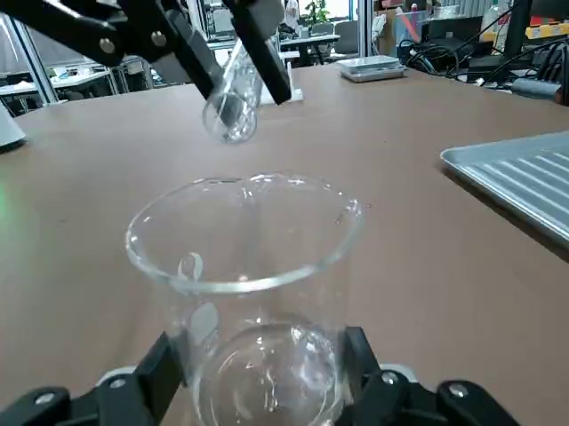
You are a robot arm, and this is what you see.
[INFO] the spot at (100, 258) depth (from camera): 28.8 cm
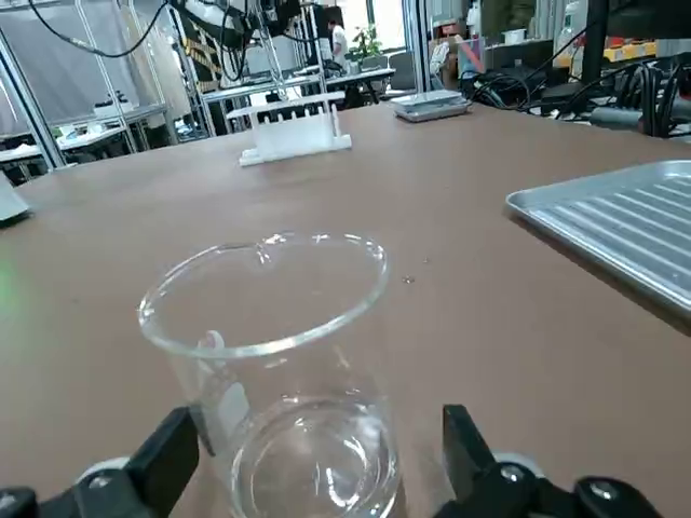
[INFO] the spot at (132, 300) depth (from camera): 36.2 cm
